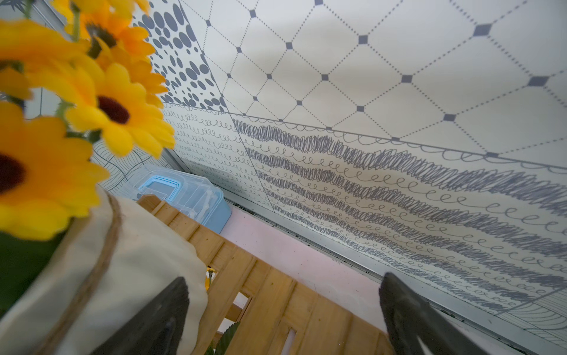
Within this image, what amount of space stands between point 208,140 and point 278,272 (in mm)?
370

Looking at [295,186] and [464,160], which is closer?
[464,160]

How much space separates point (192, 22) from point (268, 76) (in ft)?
0.366

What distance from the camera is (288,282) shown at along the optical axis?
4.80 inches

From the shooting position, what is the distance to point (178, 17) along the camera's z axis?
24.4cm

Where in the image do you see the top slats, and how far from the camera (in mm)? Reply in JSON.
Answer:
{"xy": [276, 292], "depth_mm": 119}

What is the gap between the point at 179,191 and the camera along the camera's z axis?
1.442 ft

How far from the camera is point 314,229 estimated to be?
445 millimetres

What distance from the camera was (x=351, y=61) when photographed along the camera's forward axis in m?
0.168

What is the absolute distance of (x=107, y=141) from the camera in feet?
0.221

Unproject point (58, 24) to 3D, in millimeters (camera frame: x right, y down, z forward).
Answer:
(-454, -284, 404)

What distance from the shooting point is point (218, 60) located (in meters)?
0.255

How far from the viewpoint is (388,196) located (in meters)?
0.248

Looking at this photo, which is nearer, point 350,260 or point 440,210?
point 440,210

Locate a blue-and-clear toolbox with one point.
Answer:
(190, 193)

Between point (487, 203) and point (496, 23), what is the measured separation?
5.77 inches

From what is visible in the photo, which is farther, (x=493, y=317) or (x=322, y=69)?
(x=493, y=317)

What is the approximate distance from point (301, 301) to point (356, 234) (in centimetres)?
27.3

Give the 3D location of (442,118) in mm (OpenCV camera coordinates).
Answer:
(130, -41, 159)
